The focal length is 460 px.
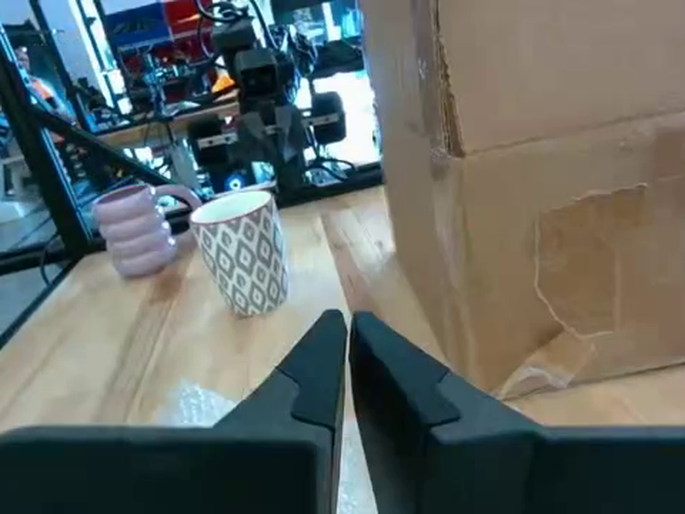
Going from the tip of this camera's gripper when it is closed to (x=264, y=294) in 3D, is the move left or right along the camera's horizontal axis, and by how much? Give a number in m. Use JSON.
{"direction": "left", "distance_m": 0.075}

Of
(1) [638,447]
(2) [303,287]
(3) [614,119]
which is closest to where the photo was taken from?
(1) [638,447]

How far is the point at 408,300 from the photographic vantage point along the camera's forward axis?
0.403 metres

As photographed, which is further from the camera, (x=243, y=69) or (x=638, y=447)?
(x=243, y=69)

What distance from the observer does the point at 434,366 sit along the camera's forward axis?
7.7 centimetres

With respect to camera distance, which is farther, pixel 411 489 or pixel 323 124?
pixel 323 124

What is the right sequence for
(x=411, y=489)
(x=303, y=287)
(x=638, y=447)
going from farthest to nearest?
(x=303, y=287)
(x=411, y=489)
(x=638, y=447)

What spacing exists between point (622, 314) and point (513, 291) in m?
0.064

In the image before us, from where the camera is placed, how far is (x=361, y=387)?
8.9 cm

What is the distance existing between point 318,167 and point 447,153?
49.3 centimetres

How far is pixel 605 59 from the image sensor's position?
0.696 feet

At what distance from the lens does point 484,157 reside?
22.6 centimetres

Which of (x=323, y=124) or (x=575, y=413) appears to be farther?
(x=323, y=124)

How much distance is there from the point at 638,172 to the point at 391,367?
21.0cm

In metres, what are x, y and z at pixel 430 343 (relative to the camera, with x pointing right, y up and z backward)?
(0.064, -0.063, -0.343)

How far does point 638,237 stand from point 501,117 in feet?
0.316

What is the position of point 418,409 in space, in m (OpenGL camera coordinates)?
(0.010, -0.020, -0.063)

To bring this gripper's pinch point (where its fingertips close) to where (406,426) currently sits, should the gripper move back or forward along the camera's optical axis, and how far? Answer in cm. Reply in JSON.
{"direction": "back", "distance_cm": 4.5}

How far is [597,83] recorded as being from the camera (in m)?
0.215

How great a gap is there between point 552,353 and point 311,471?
264 millimetres

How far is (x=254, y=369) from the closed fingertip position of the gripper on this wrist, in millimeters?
271

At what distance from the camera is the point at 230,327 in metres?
0.424

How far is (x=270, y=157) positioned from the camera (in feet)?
1.723

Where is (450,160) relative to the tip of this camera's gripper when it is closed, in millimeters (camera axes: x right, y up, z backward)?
(49, 66, -121)

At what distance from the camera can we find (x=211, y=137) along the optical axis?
0.544 metres

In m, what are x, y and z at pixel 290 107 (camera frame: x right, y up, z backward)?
(-0.062, 0.175, -0.542)

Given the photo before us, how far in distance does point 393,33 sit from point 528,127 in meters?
0.111
